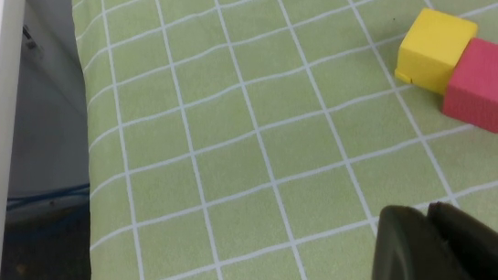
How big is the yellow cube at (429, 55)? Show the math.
Real size ≈ 4.8 cm
Endpoints: (414, 84), (451, 15)
Apparent size = √((451 - 414)² + (84 - 15)²) = 78 px
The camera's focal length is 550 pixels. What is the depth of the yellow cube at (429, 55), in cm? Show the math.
Distance = focal length × real size / apparent size = 550 × 4.8 / 78 = 33.8 cm
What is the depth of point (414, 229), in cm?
9.8
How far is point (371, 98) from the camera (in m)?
0.371
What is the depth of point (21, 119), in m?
0.938
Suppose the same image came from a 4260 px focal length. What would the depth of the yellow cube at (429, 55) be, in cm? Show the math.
Distance = focal length × real size / apparent size = 4260 × 4.8 / 78 = 262.2 cm
